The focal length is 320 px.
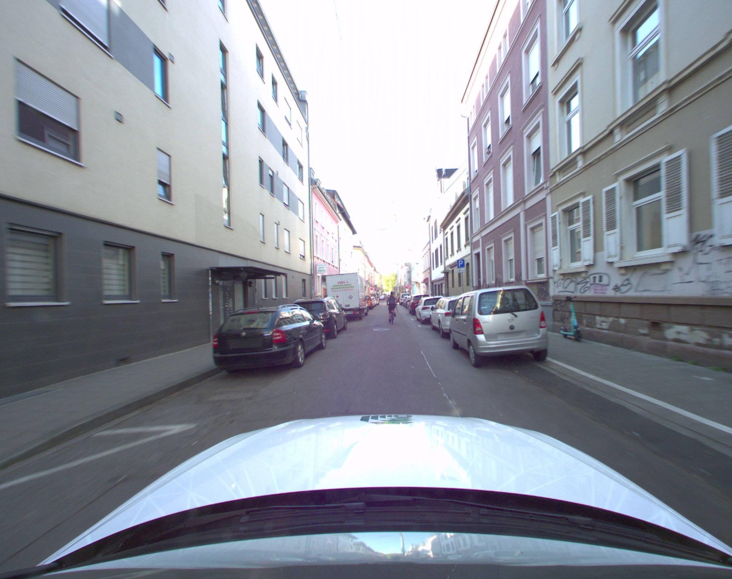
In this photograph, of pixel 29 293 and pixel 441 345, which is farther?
pixel 441 345

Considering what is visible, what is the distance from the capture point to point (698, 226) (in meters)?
5.30

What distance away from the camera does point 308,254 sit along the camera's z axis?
2542 cm

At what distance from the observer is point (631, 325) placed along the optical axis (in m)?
6.82

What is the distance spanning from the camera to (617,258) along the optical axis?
23.6ft

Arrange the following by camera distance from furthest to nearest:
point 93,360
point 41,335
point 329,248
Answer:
point 329,248 → point 93,360 → point 41,335

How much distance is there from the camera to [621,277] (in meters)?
7.19

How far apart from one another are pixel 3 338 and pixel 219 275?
6768mm

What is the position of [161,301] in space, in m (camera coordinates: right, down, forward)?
(-5.66, 0.33, 9.07)

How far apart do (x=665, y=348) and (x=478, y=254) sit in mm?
14815

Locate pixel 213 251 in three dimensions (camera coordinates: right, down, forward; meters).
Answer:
(-5.47, -1.35, 11.72)

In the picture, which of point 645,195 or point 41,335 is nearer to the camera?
point 41,335

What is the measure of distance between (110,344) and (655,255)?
1182 centimetres

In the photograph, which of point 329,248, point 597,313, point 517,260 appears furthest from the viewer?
point 329,248

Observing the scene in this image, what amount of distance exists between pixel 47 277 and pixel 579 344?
38.7 feet

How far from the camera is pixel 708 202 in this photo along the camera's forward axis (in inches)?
200

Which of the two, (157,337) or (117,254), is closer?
(117,254)

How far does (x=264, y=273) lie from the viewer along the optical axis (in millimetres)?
14843

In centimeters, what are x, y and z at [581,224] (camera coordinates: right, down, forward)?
(604, -179, 852)

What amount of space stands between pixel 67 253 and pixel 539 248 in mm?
13531

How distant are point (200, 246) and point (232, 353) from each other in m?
5.96

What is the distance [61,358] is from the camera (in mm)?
6377

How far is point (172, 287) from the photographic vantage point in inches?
380
